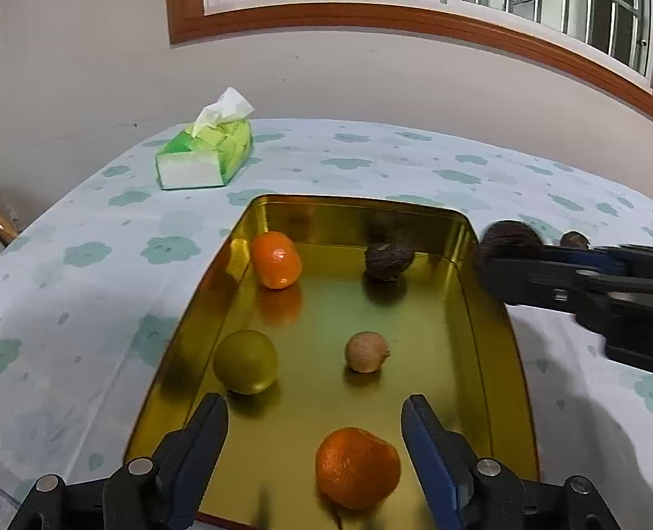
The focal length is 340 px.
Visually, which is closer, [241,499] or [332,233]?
[241,499]

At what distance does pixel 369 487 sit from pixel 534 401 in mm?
137

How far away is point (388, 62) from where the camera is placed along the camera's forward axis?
736 millimetres

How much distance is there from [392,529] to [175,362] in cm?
13.8

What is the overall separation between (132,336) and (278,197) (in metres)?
0.158

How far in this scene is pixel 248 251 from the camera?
26.5 centimetres

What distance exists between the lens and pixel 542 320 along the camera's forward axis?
0.238 metres

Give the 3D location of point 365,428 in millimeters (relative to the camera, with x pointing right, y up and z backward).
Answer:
(22, -89, -170)

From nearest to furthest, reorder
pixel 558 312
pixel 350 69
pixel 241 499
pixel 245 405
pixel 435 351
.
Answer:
pixel 241 499 < pixel 245 405 < pixel 435 351 < pixel 558 312 < pixel 350 69

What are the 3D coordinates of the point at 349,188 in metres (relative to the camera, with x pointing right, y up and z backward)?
(0.027, 0.092, -0.398)

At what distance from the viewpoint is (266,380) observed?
0.174 m

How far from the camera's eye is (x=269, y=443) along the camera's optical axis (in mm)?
161

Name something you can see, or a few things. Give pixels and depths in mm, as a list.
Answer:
- large orange (359, 469): 119 mm
- cloud-print tablecloth (53, 290): 255 mm
- small tan fruit (366, 351): 187 mm
- gold tin tray (496, 323): 182 mm
- tangerine (275, 260): 233 mm
- green fruit (245, 361): 170 mm

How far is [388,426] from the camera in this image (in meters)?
0.170

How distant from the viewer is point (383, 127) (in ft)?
2.068

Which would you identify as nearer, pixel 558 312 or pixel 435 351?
pixel 435 351

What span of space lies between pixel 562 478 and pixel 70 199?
2.159 feet

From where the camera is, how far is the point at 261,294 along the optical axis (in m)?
0.251
